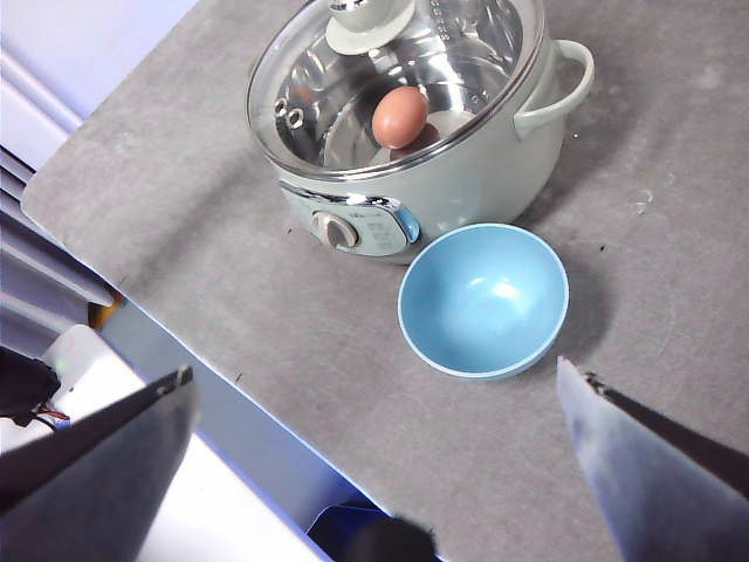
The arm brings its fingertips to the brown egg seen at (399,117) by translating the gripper 1.4 cm to the right, 3.9 cm up and 34.3 cm forward.
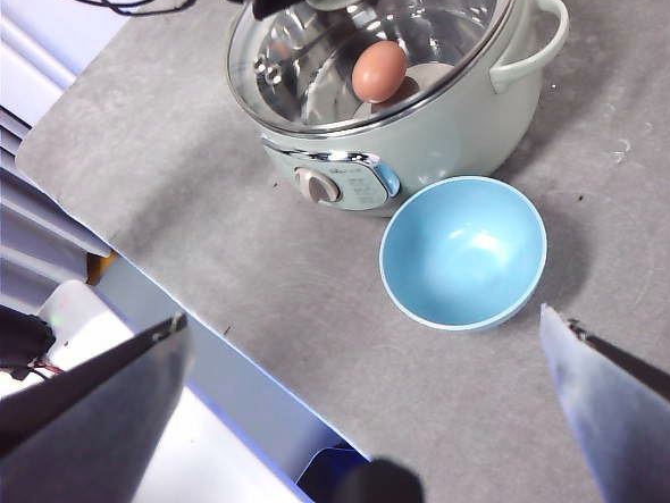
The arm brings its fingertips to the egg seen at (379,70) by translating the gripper 0.7 cm to the right, 4.0 cm up and 33.6 cm forward.
